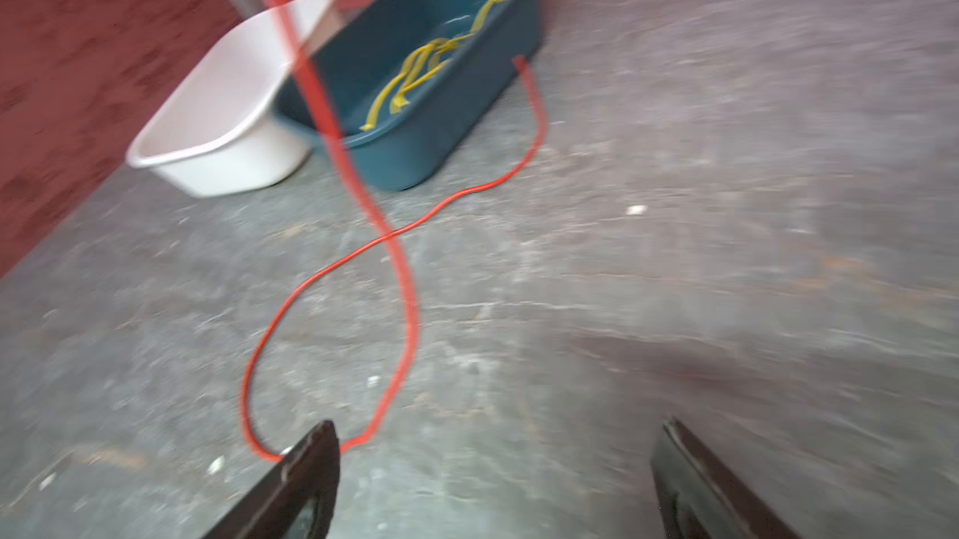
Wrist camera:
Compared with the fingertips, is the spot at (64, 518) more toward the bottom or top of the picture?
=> The spot at (64, 518) is closer to the bottom edge than the fingertips.
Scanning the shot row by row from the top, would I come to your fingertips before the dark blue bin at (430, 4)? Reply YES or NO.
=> NO.
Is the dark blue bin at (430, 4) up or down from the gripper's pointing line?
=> It's up.
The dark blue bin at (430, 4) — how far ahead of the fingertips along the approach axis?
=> 40.8 centimetres forward.
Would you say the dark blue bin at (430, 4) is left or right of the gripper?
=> Left, judging by the image.
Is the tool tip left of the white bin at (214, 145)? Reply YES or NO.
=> NO
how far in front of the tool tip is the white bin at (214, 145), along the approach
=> 24.9 centimetres ahead.
